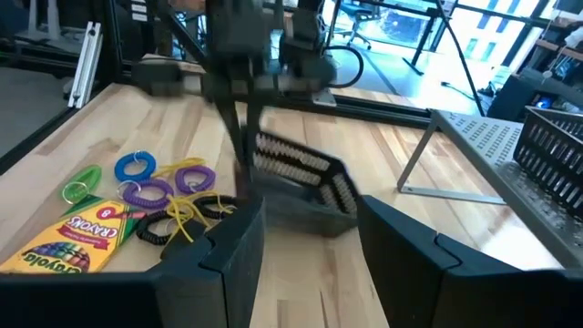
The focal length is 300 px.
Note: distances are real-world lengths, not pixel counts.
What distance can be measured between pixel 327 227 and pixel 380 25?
409.7 cm

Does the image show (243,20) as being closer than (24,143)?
Yes

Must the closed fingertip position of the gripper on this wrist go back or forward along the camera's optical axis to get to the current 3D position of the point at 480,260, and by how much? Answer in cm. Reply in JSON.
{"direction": "back", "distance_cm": 4.6}

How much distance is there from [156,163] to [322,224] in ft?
0.771

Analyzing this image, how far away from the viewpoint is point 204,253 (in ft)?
0.213

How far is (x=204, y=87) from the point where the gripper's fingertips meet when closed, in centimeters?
20.1

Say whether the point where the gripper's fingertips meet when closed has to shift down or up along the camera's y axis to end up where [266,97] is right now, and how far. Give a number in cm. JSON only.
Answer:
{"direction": "up", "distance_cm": 8.1}

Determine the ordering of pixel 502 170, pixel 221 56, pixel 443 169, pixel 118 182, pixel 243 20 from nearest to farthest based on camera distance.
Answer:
pixel 243 20 < pixel 221 56 < pixel 502 170 < pixel 118 182 < pixel 443 169

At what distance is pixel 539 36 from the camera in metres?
3.166

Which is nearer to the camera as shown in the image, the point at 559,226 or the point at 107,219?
the point at 559,226

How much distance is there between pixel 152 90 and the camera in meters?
0.257

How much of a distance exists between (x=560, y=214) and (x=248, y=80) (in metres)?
0.284

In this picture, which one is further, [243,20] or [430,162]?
[430,162]

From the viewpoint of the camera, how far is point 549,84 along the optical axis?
110.72 inches

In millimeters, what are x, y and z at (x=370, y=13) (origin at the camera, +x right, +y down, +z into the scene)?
(1026, -1913, 3768)

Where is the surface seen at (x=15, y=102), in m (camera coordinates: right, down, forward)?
(-0.419, -0.093, 0.449)

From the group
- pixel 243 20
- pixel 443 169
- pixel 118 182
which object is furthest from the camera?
pixel 443 169

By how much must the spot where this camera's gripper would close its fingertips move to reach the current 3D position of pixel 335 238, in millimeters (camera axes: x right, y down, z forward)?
(44, 71, 244)

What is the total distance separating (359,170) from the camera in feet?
1.559

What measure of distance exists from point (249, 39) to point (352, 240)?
250mm

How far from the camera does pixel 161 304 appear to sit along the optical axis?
0.114 feet

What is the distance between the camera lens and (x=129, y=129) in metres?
0.449

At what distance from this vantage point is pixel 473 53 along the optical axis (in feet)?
12.555

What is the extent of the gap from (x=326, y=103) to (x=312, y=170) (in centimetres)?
26.6

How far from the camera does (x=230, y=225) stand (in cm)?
8.0

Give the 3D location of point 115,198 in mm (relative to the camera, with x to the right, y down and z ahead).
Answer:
(-199, 40, 336)

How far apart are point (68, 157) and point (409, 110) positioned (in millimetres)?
642
